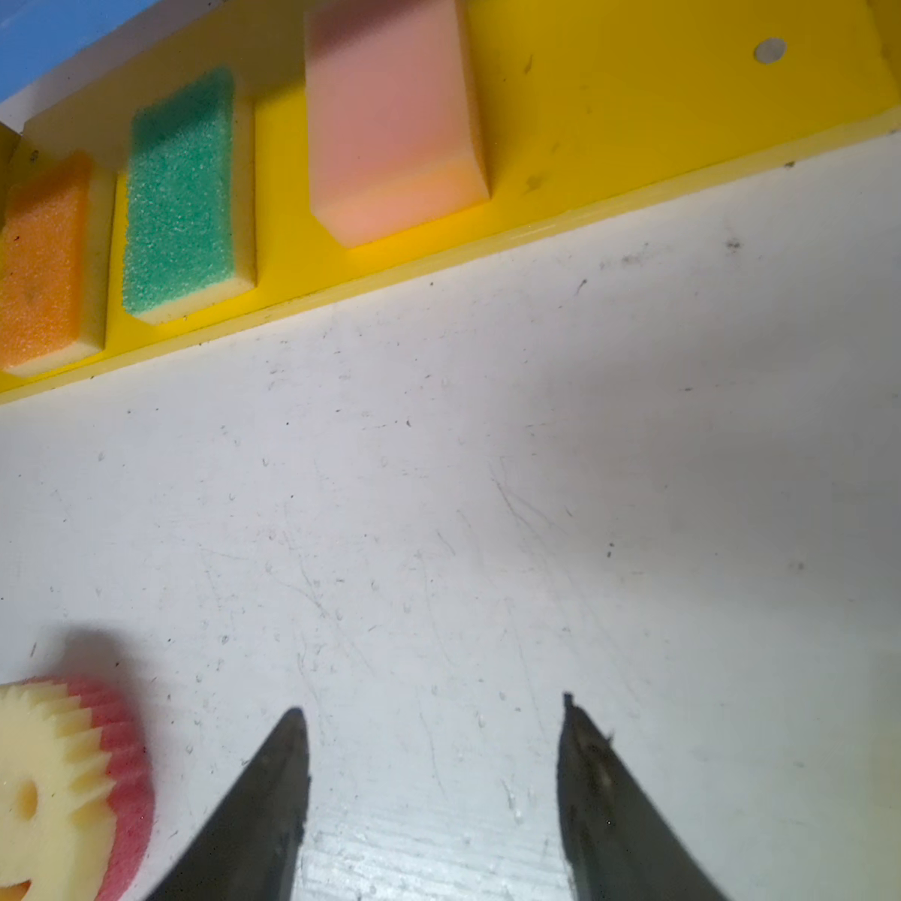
1. In centimetres, how far is the salmon sponge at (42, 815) from the fingertips along x, y and z, given camera axes x right, y down, z forward? Positive values mean it lies in that axis's positive direction from the fingertips.
(-16.1, 9.4, 11.5)
